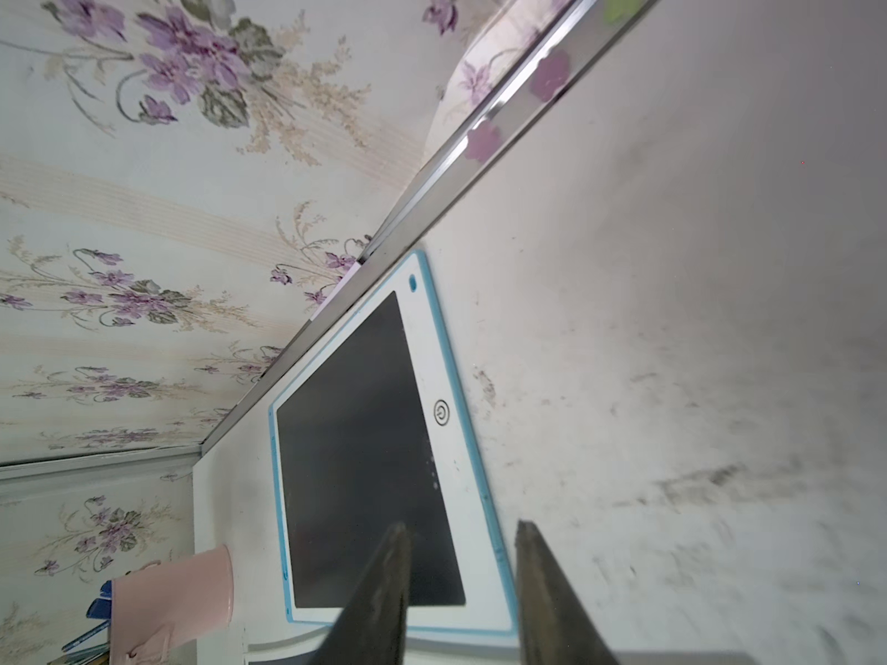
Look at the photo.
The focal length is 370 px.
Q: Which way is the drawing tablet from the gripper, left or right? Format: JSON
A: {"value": "left"}
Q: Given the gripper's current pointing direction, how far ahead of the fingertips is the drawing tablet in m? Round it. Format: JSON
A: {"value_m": 0.13}
